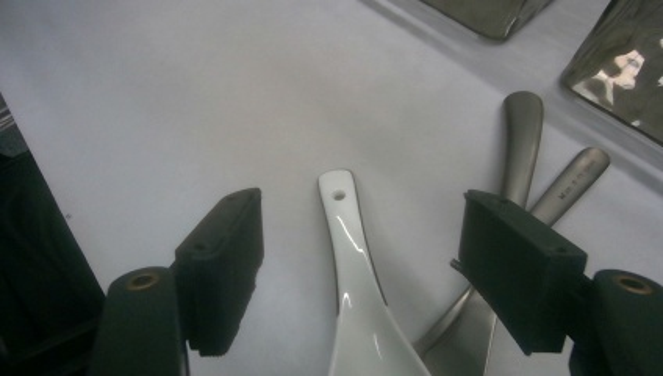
With the spot at (590, 334) set to zero depth, the spot at (93, 47) sits at 166 millimeters.
From the camera's viewpoint, the farther of the white spoon at (355, 289) and the spot at (215, 94) is the spot at (215, 94).
The spot at (391, 271) sits 147 millimeters from the camera.
In camera coordinates, the spot at (202, 38) has a depth of 224 millimeters.
Seen from the camera, the spot at (449, 52) lies at a depth of 202 millimeters.
Measured point to point, the spot at (391, 271) and the white spoon at (355, 289) are 18 millimeters apart.
The estimated depth of the spot at (125, 248) from the camera is 160 millimeters.
